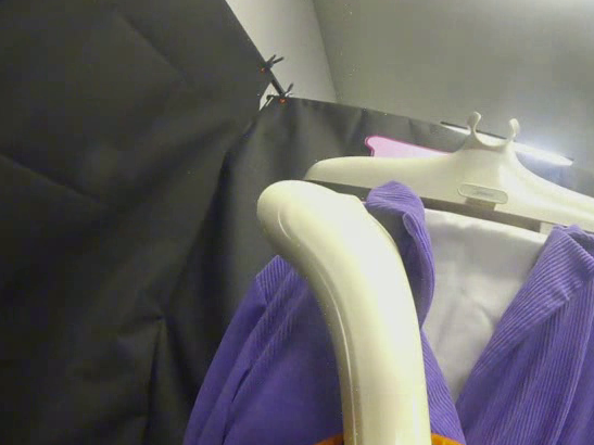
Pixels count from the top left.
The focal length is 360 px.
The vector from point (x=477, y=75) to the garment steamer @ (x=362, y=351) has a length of 101.6 inches.
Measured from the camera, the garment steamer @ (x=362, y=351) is 4.0 inches away.
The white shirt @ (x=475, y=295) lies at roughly 9.7 inches from the camera.
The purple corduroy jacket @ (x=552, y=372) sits 7.0 inches from the camera.
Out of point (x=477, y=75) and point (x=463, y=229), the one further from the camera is point (x=477, y=75).
